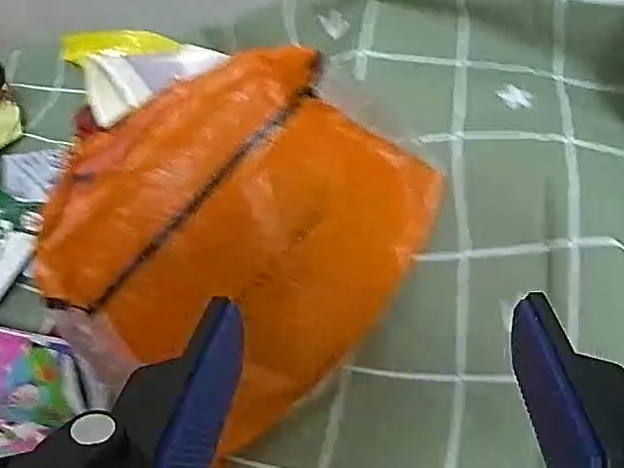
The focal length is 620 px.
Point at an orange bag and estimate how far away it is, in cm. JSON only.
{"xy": [235, 186], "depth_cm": 20.9}
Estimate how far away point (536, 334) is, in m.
0.10
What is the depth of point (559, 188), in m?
0.23
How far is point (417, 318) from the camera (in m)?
0.24
